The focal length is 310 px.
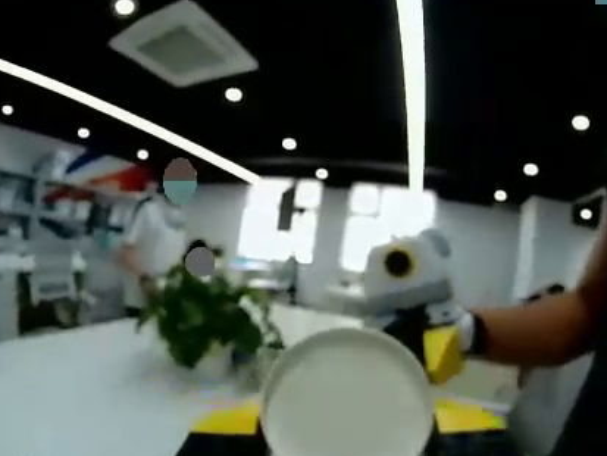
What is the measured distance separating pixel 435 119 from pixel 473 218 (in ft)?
8.41

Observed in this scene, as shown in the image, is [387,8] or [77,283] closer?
[387,8]

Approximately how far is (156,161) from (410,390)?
7025 mm

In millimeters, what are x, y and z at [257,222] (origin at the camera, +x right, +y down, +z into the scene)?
(-954, -118, 6551)

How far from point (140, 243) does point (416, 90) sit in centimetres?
232.5

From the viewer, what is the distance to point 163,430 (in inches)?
19.31

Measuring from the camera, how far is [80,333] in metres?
0.91

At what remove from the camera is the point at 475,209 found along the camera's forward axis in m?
5.11

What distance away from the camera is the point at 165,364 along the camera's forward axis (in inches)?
32.66

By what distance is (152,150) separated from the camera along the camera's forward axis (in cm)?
585.8

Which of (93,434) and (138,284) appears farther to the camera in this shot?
(138,284)

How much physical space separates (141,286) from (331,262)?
15.718 ft

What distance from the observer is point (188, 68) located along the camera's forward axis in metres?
2.25

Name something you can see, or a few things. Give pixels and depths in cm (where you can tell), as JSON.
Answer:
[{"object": "white table", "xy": [27, 440]}, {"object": "potted green plant", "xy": [210, 315], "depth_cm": 70.7}, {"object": "white paper cup", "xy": [346, 408], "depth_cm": 8.9}]

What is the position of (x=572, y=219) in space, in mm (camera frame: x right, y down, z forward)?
(4240, -312, 3652)

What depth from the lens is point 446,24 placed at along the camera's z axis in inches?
72.63

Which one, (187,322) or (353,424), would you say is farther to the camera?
(187,322)

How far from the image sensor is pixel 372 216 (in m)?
5.79
